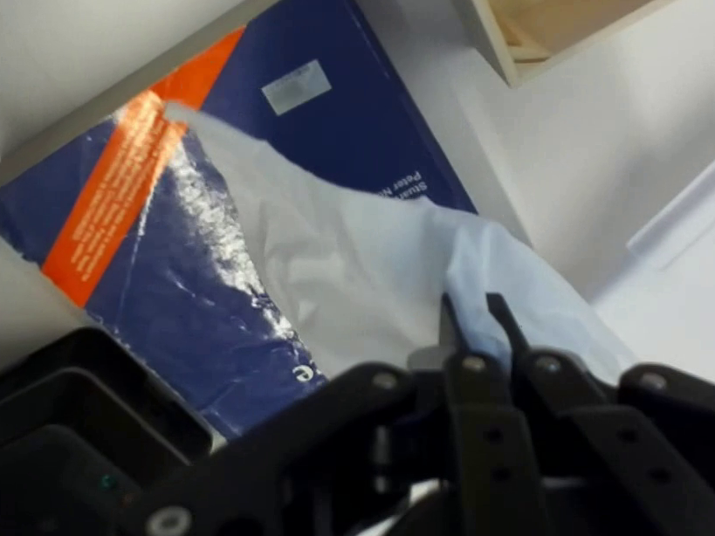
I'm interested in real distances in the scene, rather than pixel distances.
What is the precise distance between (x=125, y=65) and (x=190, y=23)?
0.036m

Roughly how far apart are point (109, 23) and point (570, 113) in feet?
0.722

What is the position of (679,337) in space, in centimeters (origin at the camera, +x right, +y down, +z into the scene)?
(18.9, 4.1, 37.8)

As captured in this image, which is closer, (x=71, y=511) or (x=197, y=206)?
(x=197, y=206)

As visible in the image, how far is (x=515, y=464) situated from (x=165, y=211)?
8.81 inches

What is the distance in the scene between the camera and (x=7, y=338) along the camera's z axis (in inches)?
14.27

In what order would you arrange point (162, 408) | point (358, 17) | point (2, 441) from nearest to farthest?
point (358, 17)
point (2, 441)
point (162, 408)

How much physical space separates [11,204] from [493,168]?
227mm

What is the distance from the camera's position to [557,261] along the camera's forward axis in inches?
14.62

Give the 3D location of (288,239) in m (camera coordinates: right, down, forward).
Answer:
(-0.019, -0.008, 0.175)

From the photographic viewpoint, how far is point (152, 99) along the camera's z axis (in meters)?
0.253

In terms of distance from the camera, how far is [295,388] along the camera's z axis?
0.350m

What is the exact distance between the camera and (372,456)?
12.2cm

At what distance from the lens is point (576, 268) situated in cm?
37.5

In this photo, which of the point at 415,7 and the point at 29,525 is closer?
the point at 415,7

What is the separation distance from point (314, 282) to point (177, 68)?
12.5 cm

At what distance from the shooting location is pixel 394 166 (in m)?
0.282

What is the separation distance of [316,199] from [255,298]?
15.0cm

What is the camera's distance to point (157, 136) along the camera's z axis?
262mm

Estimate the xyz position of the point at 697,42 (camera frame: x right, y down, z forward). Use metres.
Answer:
(0.162, -0.108, 0.307)

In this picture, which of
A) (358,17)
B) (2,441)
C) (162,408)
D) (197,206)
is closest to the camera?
(358,17)

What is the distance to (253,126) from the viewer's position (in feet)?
0.866

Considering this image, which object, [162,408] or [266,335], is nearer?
[266,335]
